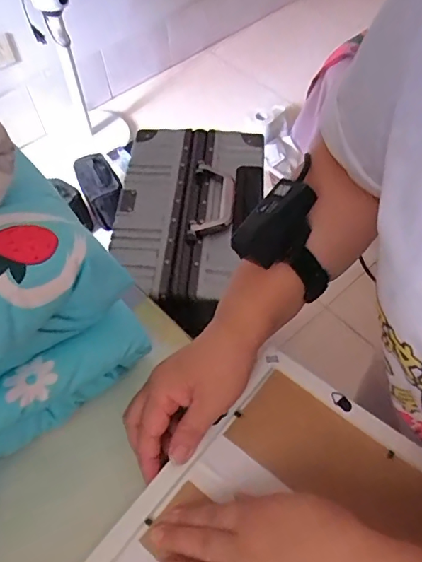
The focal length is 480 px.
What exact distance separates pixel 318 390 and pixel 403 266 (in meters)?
0.178

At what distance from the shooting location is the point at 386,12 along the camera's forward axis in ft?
0.977

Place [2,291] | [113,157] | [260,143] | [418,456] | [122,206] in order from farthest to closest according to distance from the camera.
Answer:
[113,157], [260,143], [122,206], [418,456], [2,291]

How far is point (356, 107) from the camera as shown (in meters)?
0.333

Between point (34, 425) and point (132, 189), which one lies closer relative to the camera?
point (34, 425)

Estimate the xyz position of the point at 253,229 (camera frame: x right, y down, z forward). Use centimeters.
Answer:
(3.2, -3.8, 36.0)

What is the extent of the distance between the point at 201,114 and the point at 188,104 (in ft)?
0.226

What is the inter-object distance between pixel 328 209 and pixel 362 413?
17.0 centimetres

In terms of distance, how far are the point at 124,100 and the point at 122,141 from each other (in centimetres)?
16.0

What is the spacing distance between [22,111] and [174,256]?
1161 millimetres

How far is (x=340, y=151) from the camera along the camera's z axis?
0.362 m

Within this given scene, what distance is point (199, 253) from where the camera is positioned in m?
0.738

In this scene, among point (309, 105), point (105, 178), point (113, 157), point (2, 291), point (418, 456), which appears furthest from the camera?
point (113, 157)

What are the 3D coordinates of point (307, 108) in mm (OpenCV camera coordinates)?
(243, -432, 1221)

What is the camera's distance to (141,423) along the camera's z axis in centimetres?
37.6

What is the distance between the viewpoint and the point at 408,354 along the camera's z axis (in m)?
0.279

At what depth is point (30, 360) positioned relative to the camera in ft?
1.185

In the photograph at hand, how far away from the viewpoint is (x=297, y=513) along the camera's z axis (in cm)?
30.2

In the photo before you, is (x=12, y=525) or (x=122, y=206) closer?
(x=12, y=525)

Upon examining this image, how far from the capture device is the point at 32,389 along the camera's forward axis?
35.6 cm

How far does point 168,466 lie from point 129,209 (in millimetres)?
517

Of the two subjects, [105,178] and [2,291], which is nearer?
[2,291]

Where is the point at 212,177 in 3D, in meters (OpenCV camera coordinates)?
(0.004, -0.174, 0.823)
